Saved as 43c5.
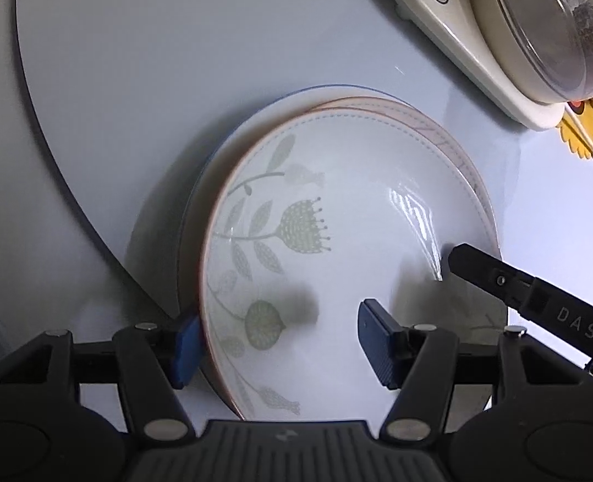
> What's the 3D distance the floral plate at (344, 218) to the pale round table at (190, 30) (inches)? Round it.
6 inches.
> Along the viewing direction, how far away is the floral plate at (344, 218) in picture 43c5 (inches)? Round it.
8 inches.
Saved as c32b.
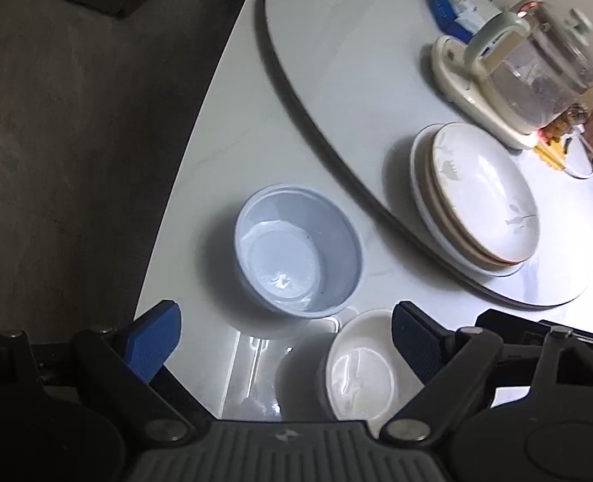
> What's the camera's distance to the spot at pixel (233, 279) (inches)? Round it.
14 inches.
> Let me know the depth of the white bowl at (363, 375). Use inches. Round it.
14 inches.
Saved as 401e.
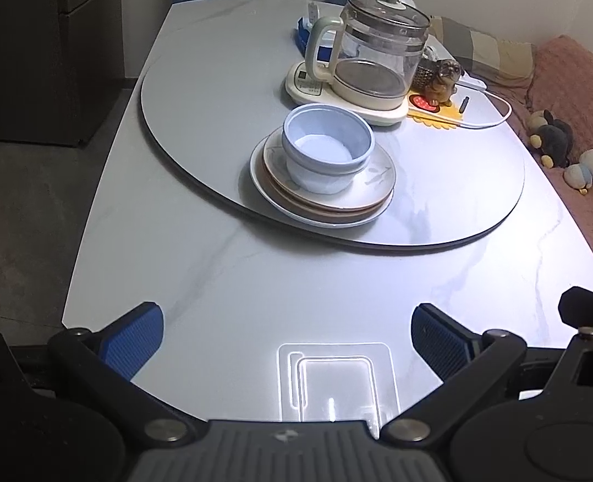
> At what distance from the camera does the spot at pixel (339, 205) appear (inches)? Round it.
21 inches.
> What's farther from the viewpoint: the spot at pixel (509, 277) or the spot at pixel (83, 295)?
The spot at pixel (509, 277).
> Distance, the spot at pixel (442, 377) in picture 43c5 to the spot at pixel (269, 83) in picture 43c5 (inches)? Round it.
8 inches.
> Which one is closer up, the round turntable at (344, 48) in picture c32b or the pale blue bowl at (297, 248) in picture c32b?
The pale blue bowl.
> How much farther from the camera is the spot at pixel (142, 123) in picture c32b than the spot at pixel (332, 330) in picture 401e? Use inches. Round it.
31 inches.
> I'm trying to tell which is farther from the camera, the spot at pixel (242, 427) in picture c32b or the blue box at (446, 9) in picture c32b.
The blue box at (446, 9) in picture c32b.
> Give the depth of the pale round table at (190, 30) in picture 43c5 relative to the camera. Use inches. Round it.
9 inches.
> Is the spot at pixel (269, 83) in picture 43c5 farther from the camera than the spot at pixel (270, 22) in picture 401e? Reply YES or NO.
NO.
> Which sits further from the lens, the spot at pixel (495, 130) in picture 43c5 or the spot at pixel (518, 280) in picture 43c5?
The spot at pixel (495, 130) in picture 43c5.
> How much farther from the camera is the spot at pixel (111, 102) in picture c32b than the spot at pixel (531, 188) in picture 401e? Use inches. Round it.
20 inches.
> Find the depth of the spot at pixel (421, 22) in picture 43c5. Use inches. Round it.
10 inches.
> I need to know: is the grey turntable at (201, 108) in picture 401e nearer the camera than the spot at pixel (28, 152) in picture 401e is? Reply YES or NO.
YES.
